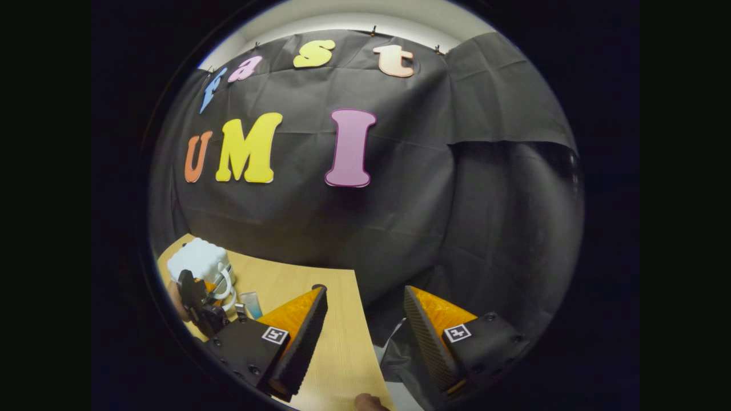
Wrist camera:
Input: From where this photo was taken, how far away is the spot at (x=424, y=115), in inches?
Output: 26.1 inches
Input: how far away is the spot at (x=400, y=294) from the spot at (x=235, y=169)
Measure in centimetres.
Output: 100.5 centimetres
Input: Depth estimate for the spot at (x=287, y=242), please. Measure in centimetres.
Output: 72.7 centimetres
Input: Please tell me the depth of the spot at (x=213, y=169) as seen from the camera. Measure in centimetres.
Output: 58.9 centimetres
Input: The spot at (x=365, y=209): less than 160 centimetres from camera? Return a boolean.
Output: true
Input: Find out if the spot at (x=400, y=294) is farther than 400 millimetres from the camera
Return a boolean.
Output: true
